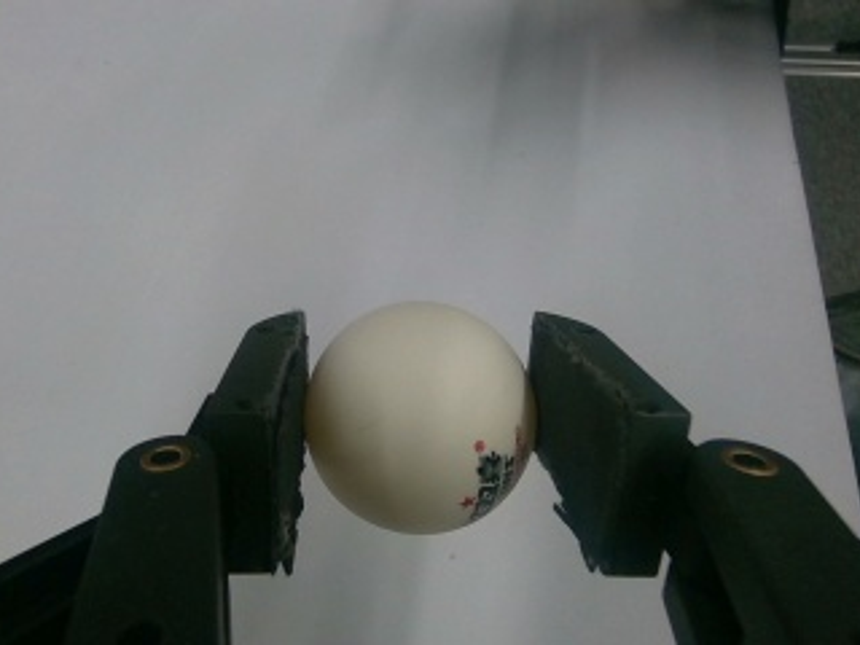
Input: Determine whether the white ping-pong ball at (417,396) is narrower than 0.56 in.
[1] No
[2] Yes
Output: 1
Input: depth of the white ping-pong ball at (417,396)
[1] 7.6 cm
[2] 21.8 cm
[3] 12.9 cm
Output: 1
